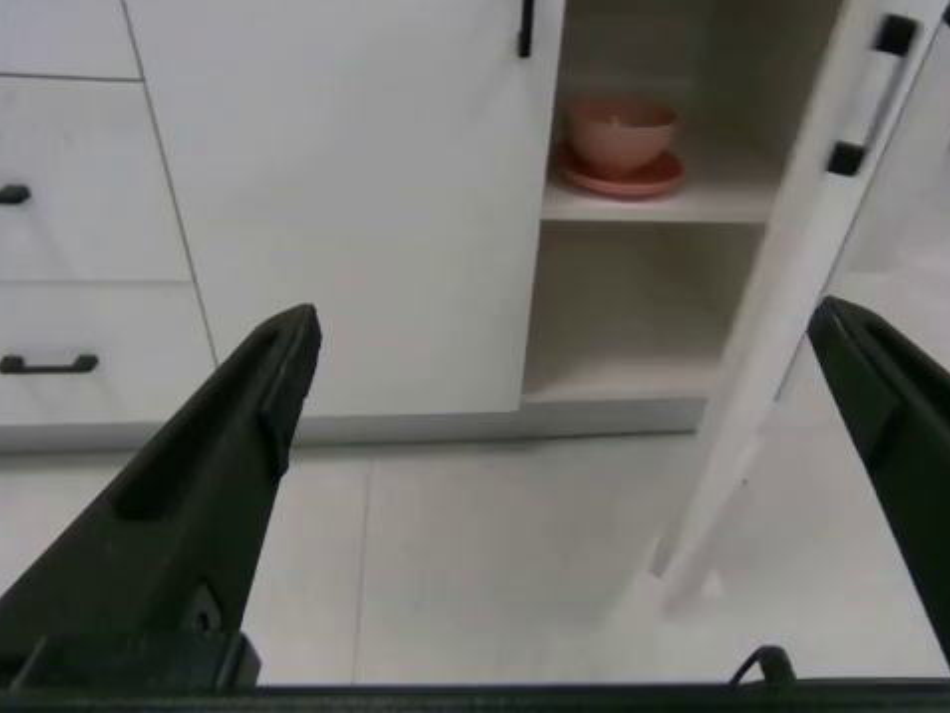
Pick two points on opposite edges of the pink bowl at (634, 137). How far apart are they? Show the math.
True size ≈ 12.7 cm
Opposite edges: (570, 137), (672, 137)
Size in the image = 672 − 570 = 102 px
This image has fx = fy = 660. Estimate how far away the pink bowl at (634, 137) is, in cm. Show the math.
Depth = focal length × true size ÷ size in the image = 660 × 12.7 ÷ 102 = 82.2 cm
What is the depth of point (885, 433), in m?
0.107
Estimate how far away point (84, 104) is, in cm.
62.7
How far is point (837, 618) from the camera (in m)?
0.842
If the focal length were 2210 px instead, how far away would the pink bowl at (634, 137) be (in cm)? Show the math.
Depth = focal length × true size ÷ size in the image = 2210 × 12.7 ÷ 102 = 275.2 cm
